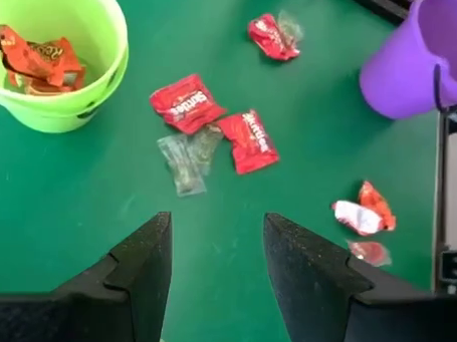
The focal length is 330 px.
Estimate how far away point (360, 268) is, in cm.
6.8
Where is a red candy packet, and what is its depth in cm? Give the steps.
Location: (188, 107)
Opposite edges: (172, 84), (201, 125)
Size in the image = sqrt((201 - 172)^2 + (125 - 84)^2) = 50 px
Physical size ≈ 6.8 cm
Distance from the camera = focal length * physical size / size in the image = 330 * 6.8 / 50 = 44.9 cm
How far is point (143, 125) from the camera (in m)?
0.407
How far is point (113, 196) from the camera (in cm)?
37.3
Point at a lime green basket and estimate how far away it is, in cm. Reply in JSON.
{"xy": [49, 12], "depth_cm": 34.6}
